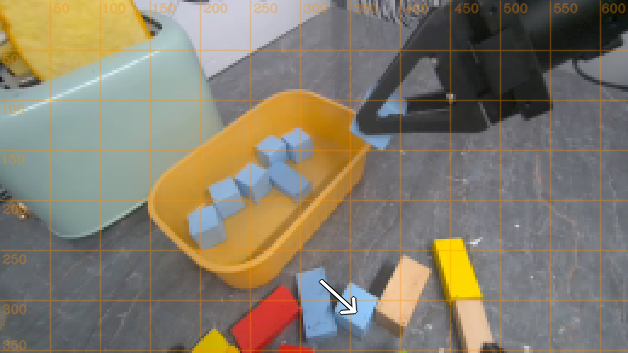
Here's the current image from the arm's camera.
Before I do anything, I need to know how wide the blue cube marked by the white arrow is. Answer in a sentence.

The breadth of the blue cube marked by the white arrow is about 3.2 cm.

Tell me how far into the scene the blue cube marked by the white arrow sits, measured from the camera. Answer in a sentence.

The photo places the blue cube marked by the white arrow at a depth of 27.1 cm.

